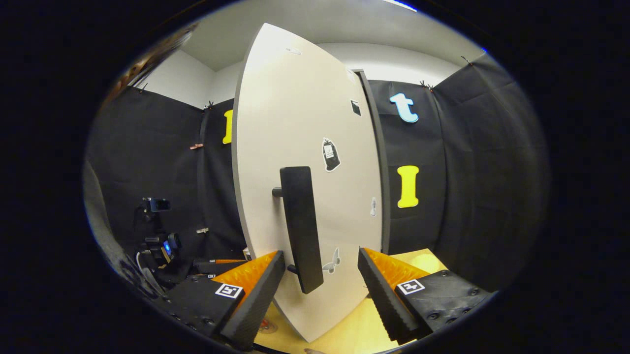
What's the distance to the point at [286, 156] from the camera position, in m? 0.16
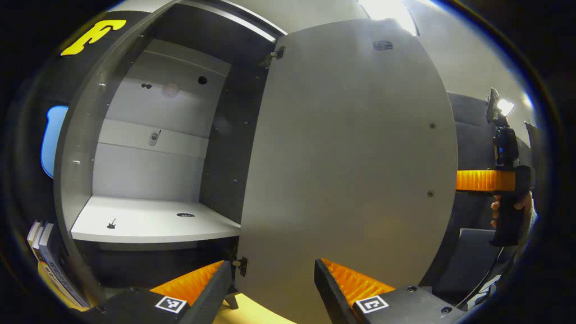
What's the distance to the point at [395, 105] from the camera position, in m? 0.20
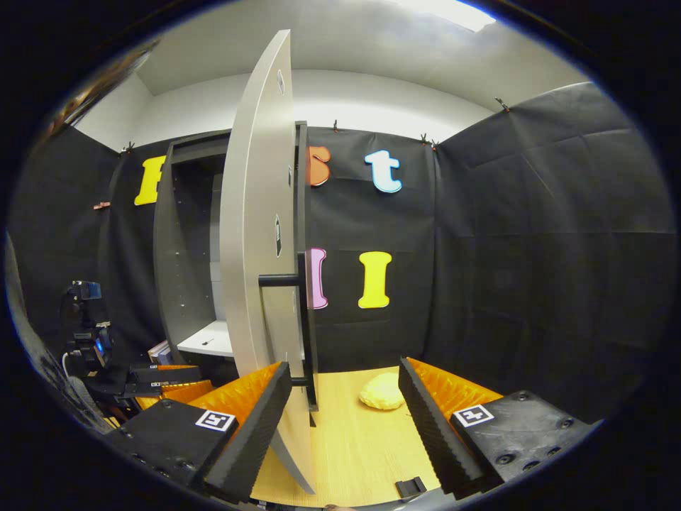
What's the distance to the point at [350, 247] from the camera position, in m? 1.12
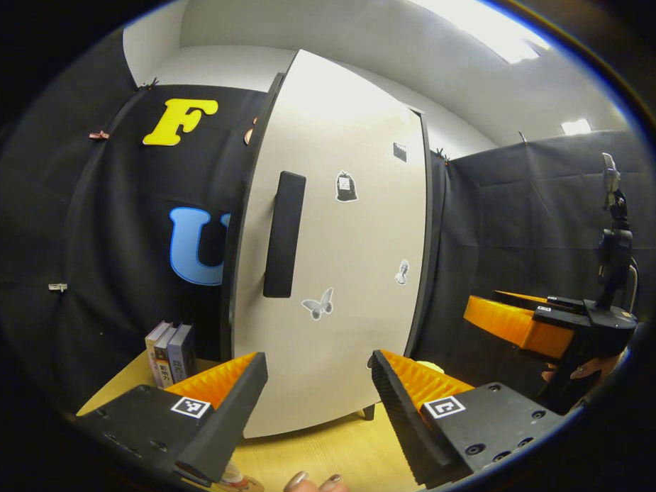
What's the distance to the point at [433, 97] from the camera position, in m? 1.42
